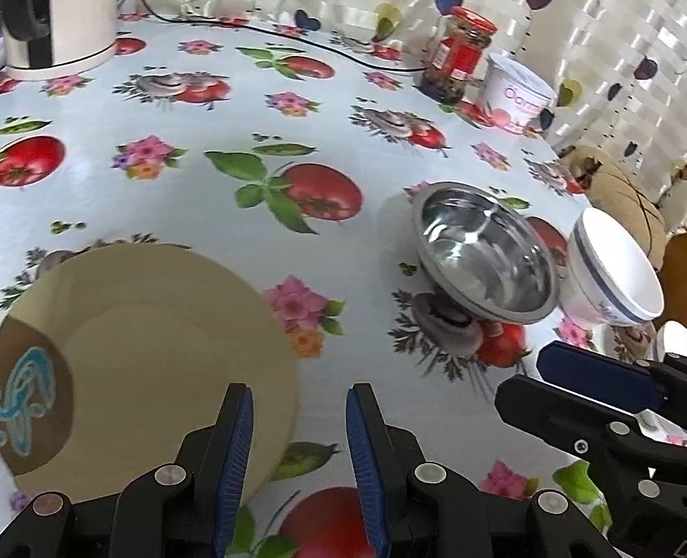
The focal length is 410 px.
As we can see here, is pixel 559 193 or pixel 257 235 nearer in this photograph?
pixel 257 235

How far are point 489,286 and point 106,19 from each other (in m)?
0.48

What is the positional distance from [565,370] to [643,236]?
2.245 feet

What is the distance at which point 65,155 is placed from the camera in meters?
0.26

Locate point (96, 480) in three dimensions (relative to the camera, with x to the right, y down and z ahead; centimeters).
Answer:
(-10.3, 8.7, 13.6)

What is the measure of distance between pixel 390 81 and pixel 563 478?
508 mm

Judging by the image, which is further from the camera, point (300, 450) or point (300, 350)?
point (300, 350)

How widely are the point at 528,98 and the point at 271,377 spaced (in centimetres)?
52.1

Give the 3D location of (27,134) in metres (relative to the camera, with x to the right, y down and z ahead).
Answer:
(-0.271, -0.132, 0.265)

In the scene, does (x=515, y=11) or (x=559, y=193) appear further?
(x=515, y=11)

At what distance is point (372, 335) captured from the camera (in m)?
0.25

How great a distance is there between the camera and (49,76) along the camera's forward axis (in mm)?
319

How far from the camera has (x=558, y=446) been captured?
4.46 inches

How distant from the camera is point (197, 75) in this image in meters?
0.39

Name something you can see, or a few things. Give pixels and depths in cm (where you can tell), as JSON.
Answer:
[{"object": "steel bowl", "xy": [484, 262], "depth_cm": 32.8}, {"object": "blue band", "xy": [614, 272]}]

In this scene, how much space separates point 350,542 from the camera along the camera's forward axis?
17.4 centimetres

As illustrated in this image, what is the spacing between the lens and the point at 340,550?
0.557 feet

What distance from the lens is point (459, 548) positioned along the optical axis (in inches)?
2.25
